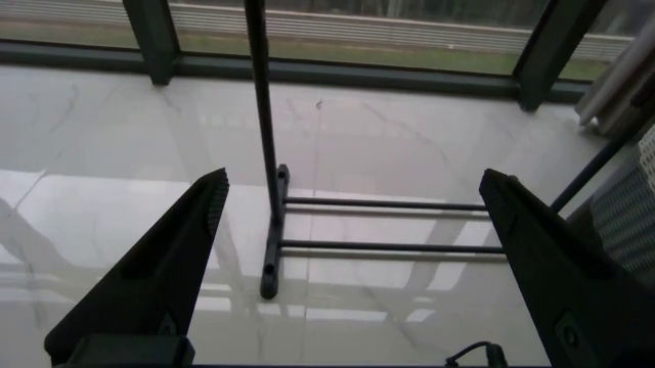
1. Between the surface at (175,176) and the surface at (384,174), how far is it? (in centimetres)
~65.4cm.
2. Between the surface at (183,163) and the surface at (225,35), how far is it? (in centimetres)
~61.1cm.
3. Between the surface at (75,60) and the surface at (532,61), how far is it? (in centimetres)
~186.0cm.
